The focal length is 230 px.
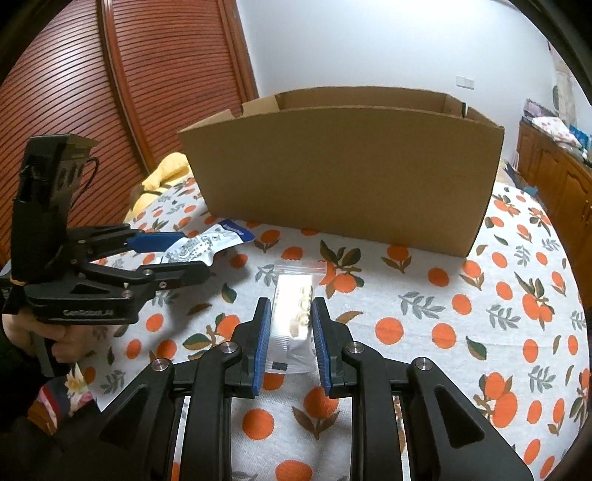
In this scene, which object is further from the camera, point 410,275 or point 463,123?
point 410,275

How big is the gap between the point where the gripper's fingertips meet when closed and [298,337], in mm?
24

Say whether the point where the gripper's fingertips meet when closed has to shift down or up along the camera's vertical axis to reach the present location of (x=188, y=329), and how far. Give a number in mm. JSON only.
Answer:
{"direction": "down", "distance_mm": 33}

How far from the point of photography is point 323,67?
5.067 ft

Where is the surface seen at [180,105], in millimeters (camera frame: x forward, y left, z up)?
(762, 475, 602)

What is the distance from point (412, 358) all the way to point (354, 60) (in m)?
2.118

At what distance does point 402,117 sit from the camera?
11.6cm

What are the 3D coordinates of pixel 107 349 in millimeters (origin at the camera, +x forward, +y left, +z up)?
(155, 183, -104)

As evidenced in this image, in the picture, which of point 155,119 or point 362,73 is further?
point 362,73

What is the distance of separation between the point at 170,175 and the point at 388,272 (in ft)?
2.279

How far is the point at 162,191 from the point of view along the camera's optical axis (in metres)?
0.580

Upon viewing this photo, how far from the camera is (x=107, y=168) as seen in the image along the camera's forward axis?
590 mm

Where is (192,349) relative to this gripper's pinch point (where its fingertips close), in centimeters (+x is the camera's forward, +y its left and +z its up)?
(2.3, 7.7, -4.5)

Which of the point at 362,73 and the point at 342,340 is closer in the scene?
the point at 342,340

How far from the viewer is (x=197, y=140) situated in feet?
0.673

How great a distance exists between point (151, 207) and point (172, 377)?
0.402 meters

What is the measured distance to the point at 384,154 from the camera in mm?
141

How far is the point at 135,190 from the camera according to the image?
54.7 centimetres

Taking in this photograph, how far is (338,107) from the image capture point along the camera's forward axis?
0.131 m

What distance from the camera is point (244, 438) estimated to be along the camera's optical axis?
3.91 inches

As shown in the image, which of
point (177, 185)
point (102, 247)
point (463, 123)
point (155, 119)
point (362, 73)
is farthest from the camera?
point (362, 73)

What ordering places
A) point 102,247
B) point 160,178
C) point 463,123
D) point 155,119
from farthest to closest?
point 155,119 → point 160,178 → point 102,247 → point 463,123

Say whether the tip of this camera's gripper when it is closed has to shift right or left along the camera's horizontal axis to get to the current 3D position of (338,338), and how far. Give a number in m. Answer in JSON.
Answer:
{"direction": "right", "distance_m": 0.018}

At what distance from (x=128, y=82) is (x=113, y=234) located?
2.681 feet

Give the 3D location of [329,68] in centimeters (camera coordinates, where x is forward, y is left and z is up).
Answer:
(152.6, -34.3, 154.6)

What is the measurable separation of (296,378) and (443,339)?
103mm

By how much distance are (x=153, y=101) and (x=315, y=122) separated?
2.915 feet
